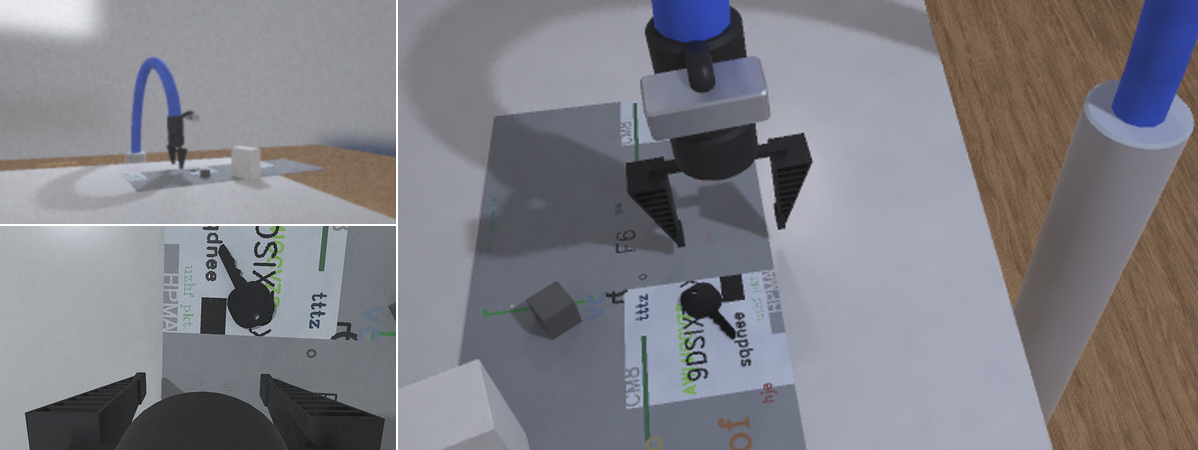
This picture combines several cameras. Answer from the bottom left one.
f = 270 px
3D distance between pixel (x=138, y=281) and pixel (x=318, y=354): 5 in
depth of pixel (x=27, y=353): 7 in
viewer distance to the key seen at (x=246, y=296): 7 in
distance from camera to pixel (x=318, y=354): 7 in
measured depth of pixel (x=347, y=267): 7 in
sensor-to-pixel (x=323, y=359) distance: 7 in
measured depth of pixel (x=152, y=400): 7 in
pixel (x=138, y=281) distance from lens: 7 in
